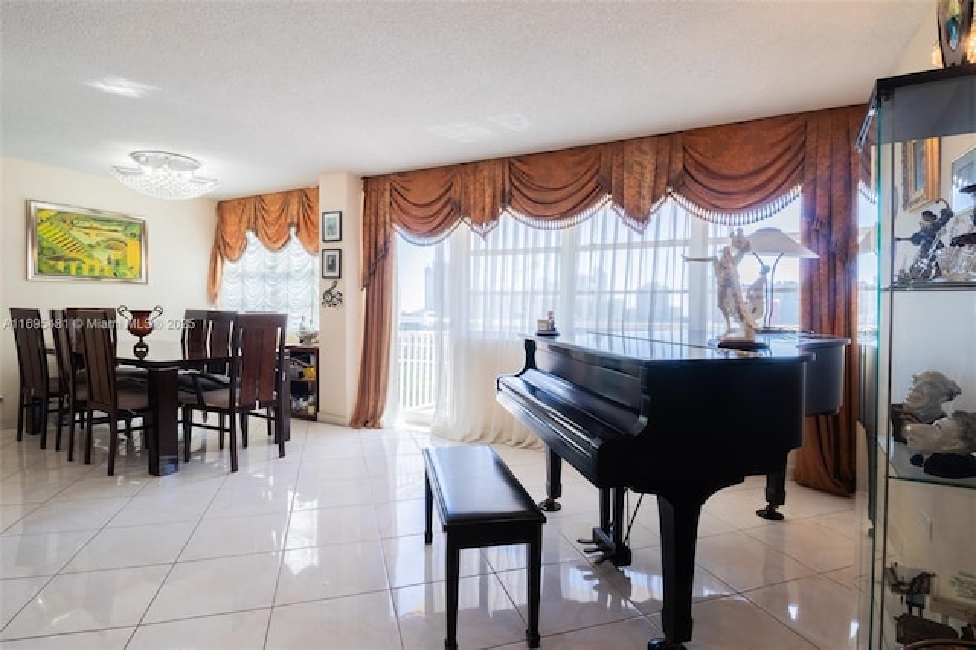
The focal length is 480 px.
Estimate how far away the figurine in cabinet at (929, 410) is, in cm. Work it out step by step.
Edges: (944, 374), (895, 440)
Actual size ≈ 25.0 cm
Size in the image = √((944 − 895)² + (440 − 374)²) = 82 px
Depth = focal length × actual size ÷ size in the image = 480 × 25.0 ÷ 82 = 146.3 cm
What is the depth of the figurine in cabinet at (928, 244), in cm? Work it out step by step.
Edges: (938, 200), (915, 279)
Actual size ≈ 25.1 cm
Size in the image = √((938 − 915)² + (279 − 200)²) = 82 px
Depth = focal length × actual size ÷ size in the image = 480 × 25.1 ÷ 82 = 146.9 cm
